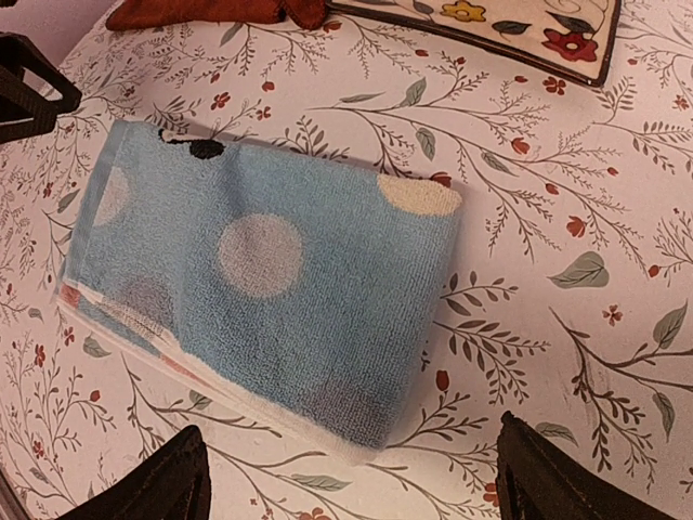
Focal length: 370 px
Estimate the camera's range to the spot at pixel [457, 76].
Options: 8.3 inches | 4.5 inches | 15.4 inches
8.3 inches

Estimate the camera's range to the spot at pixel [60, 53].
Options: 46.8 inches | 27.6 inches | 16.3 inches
16.3 inches

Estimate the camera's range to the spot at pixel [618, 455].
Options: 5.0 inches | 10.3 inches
5.0 inches

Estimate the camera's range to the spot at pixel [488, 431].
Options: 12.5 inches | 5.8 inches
5.8 inches

